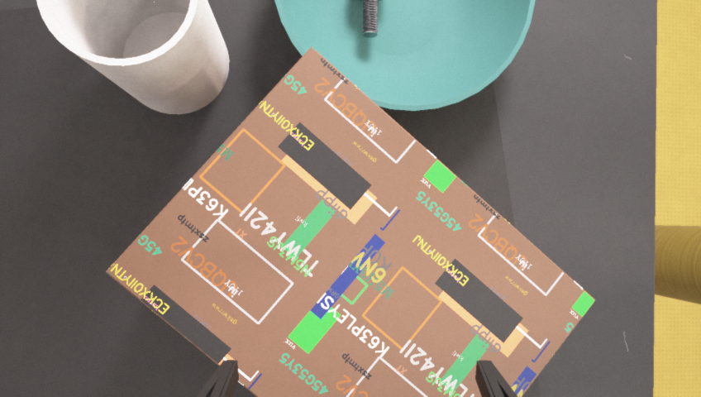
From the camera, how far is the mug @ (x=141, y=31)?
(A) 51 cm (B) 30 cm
B
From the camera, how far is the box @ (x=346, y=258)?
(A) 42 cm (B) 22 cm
B
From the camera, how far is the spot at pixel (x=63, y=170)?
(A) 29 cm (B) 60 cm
A
